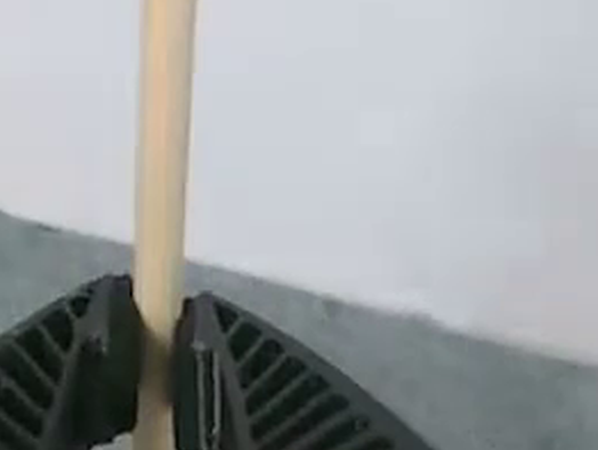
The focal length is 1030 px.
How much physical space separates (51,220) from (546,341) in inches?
9.74

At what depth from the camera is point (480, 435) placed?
1.514 feet

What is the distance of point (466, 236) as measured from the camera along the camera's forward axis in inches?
18.36

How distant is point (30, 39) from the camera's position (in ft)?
1.440

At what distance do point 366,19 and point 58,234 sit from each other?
0.661 feet

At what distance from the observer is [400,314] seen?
50.1 cm

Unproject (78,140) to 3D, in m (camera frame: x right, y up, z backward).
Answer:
(-0.103, 0.039, -0.475)

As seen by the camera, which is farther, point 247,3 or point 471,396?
point 471,396

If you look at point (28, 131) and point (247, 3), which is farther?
point (28, 131)

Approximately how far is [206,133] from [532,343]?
18.5 cm

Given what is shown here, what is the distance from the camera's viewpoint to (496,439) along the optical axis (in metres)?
0.462

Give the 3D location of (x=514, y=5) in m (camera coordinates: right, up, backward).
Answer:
(0.079, 0.080, -0.377)

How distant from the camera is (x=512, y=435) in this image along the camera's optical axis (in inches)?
18.30

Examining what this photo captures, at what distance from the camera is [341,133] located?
0.439m

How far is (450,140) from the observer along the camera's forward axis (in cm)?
43.0

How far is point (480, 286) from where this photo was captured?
1.596 ft

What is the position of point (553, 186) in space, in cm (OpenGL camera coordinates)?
(10.6, 1.7, -43.6)

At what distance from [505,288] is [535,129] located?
0.095m

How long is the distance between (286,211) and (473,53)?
4.91 inches

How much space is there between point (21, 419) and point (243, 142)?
1.164ft
